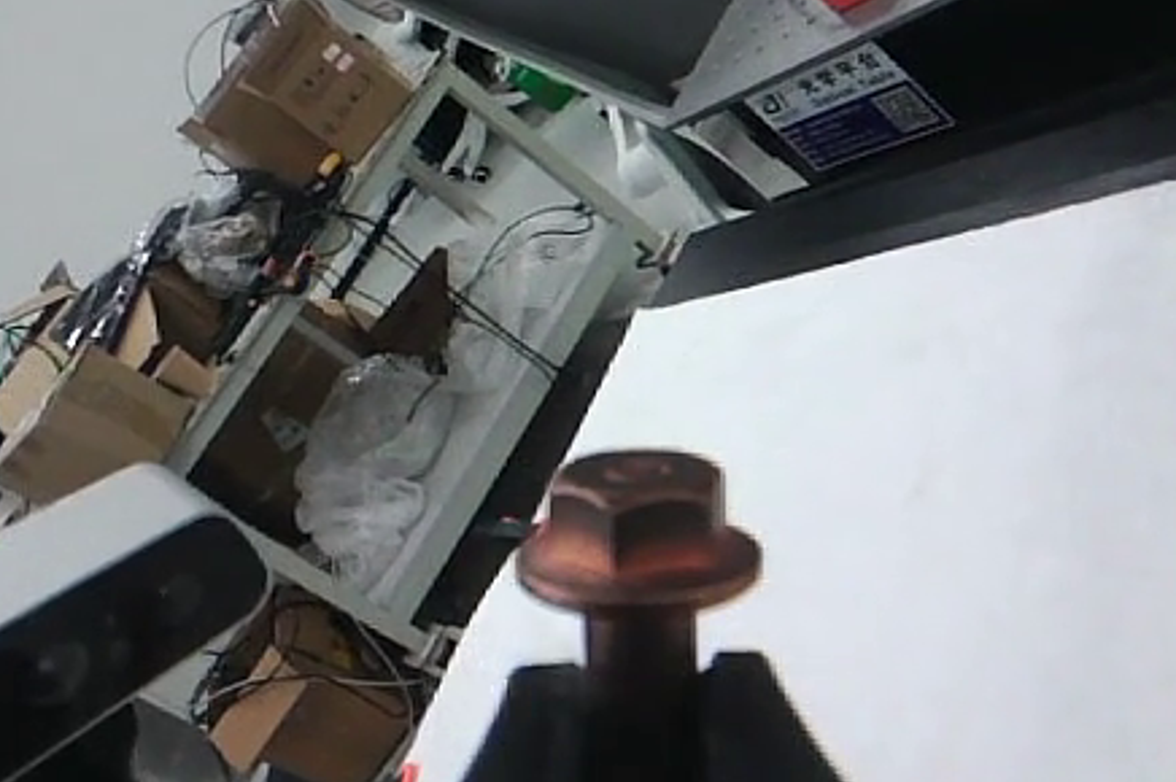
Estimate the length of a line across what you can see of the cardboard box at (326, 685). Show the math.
True size ≈ 23.6 cm
Edge pixels: (291, 773), (349, 631)
Apparent size = √((349 - 291)² + (773 - 631)²) = 153 px
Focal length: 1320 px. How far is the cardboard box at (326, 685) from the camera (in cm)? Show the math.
Depth = focal length · true size / apparent size = 1320 · 23.6 / 153 = 203.6 cm
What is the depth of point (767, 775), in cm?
9.5
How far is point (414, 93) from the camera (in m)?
2.151
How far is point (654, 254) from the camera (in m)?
2.375
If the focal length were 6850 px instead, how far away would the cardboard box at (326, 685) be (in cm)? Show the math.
Depth = focal length · true size / apparent size = 6850 · 23.6 / 153 = 1056.6 cm
